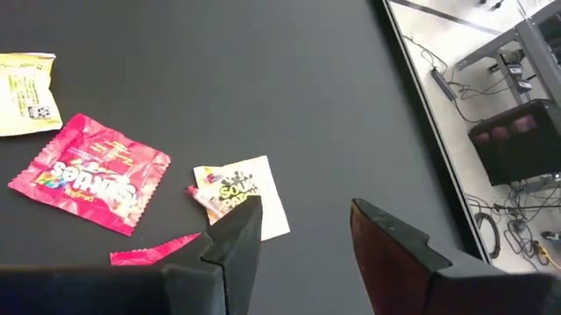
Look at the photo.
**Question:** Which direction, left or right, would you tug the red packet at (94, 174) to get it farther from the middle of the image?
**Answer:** left

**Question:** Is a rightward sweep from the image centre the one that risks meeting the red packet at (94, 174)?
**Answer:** no

